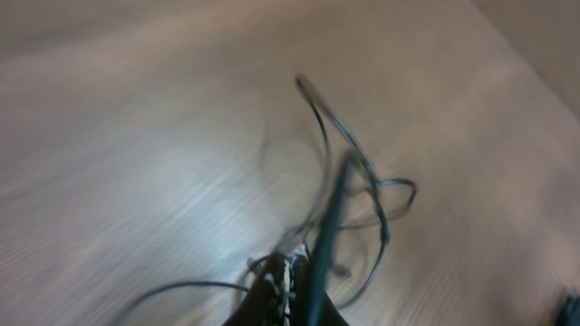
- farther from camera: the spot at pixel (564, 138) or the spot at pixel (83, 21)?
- the spot at pixel (564, 138)
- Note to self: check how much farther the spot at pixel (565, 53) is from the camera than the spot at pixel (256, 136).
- 230 millimeters
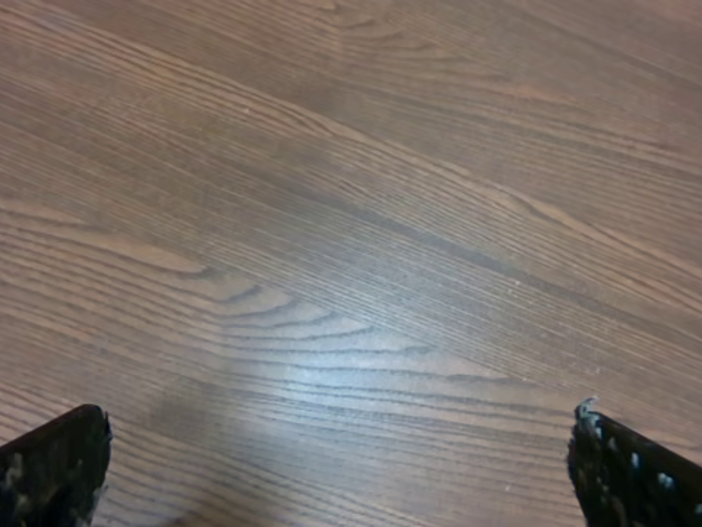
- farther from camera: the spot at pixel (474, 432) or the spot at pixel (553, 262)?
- the spot at pixel (553, 262)
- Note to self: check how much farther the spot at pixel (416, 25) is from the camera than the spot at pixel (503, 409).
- 92 millimeters
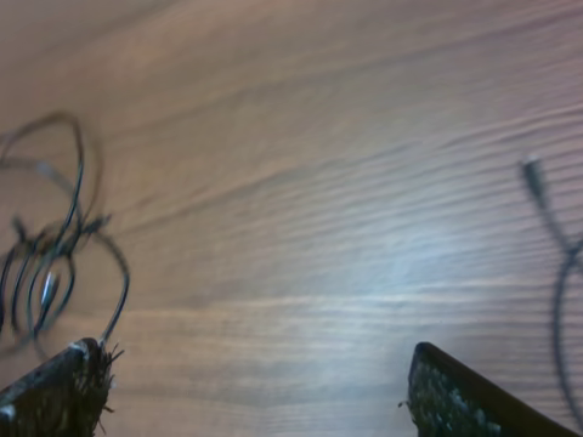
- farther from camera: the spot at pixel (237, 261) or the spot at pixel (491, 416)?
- the spot at pixel (237, 261)
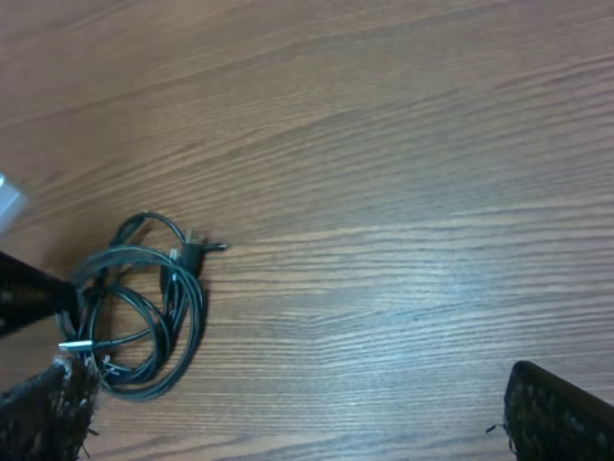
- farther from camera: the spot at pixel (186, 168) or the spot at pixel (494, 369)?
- the spot at pixel (186, 168)
